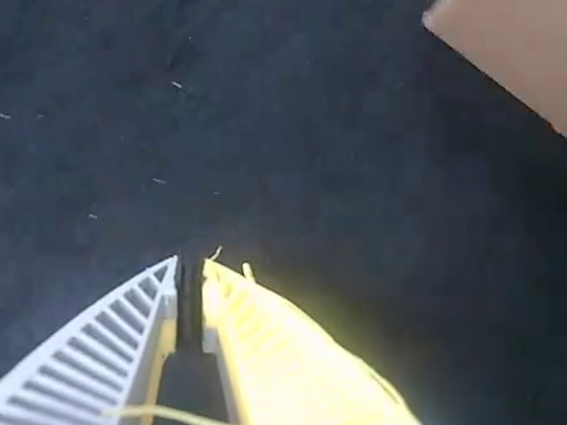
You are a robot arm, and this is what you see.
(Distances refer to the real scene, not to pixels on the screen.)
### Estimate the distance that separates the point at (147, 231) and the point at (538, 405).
4.7in

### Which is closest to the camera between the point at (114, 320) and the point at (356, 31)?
The point at (114, 320)

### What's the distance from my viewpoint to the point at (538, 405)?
6.6in

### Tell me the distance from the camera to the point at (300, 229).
6.6in

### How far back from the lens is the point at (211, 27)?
6.7in

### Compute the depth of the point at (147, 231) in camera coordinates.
6.4in

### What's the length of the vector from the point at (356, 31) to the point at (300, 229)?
2.4in

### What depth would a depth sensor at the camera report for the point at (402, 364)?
6.6in

